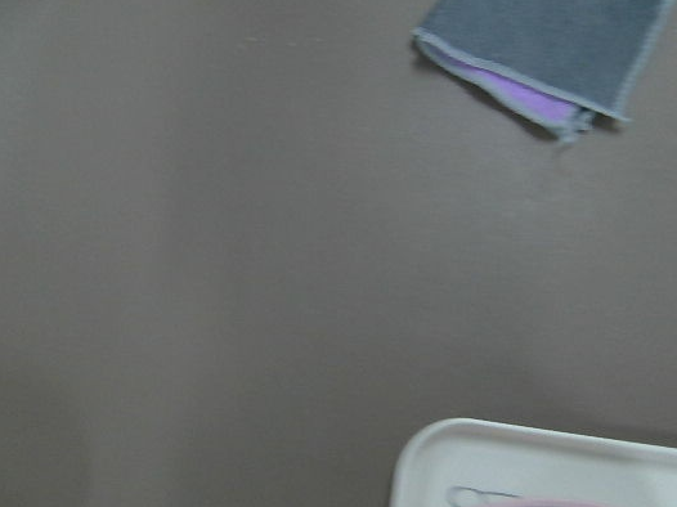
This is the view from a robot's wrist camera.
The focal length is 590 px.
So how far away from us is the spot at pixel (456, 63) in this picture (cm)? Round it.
~37 cm.

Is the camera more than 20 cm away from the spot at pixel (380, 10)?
Yes.

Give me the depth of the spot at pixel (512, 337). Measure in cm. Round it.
~34 cm.

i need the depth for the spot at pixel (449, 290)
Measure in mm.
~345 mm.

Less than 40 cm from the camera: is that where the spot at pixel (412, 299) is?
Yes.

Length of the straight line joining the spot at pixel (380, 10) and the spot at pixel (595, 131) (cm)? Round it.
~16 cm.

